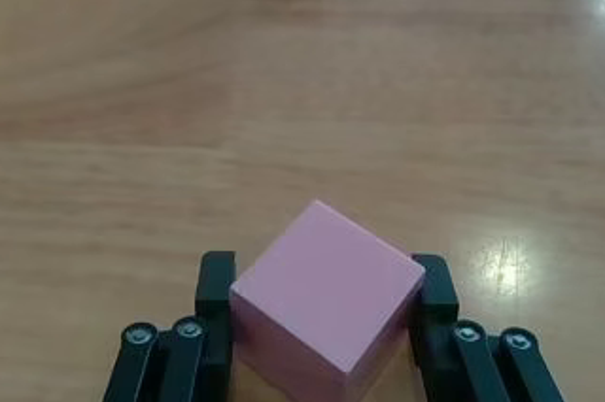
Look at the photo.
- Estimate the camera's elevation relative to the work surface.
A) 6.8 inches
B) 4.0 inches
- A
